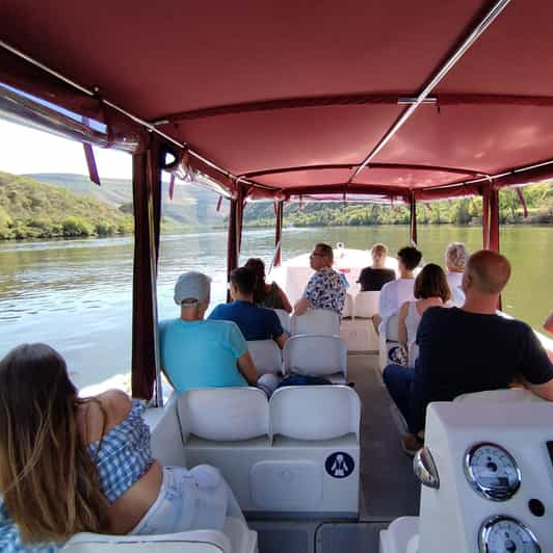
| 3D distance between the point at 61,427 and the canopy support pole at 146,272 (cm) | 125.5 |
| camera range to the canopy support pole at 146,272 (cm) | 227.3 |
| the woman with blonde hair at 75,465 depth (from camera) (cm) | 110.9 |
| depth reading for the seat back at 152,543 (cm) | 99.2 |
| spatial distance the woman with blonde hair at 75,465 to the point at 531,429 (cm) | 103.7 |
| range the seat back at 152,543 to the point at 139,200 (cm) | 164.5 |
